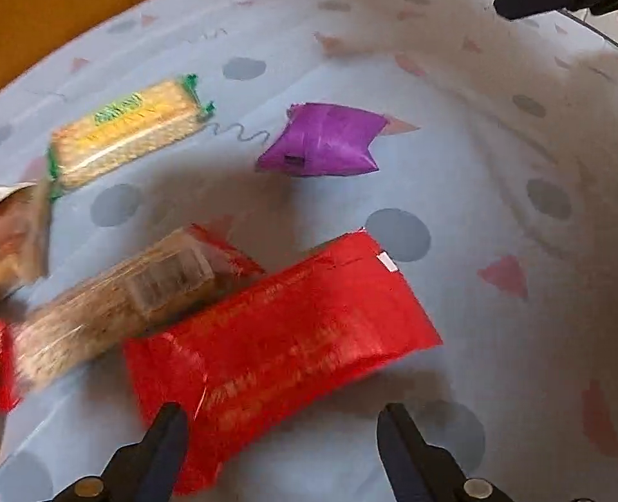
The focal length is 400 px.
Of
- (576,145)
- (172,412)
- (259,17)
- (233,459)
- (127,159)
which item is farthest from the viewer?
(259,17)

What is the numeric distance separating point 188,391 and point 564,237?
0.197 m

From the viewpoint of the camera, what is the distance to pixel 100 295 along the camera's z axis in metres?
0.137

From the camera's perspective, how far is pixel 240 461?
0.402ft

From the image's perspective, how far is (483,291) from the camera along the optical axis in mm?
163

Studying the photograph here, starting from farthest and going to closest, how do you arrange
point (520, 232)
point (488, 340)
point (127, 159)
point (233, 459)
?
point (127, 159), point (520, 232), point (488, 340), point (233, 459)

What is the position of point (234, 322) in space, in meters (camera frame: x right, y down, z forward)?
(-0.026, 0.025, 0.137)

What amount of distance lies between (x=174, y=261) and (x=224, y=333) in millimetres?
35

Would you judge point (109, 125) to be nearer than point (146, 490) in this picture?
No

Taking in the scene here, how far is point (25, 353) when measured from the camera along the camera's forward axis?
0.400 ft

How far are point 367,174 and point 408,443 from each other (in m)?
0.141

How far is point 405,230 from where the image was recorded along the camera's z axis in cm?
18.0

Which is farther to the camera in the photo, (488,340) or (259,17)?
(259,17)

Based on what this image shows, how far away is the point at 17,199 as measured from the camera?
15.9 centimetres

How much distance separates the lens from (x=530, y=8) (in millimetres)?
168

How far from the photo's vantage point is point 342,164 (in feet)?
0.592

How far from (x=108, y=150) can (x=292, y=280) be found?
0.129m

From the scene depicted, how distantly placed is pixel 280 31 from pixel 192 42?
7.1 cm

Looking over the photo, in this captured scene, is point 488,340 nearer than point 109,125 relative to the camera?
Yes

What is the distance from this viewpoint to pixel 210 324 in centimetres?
13.6

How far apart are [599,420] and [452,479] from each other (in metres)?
0.115

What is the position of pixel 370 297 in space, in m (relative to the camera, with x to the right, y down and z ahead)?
(0.023, 0.017, 0.148)

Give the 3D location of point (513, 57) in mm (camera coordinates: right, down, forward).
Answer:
(183, -178, 289)
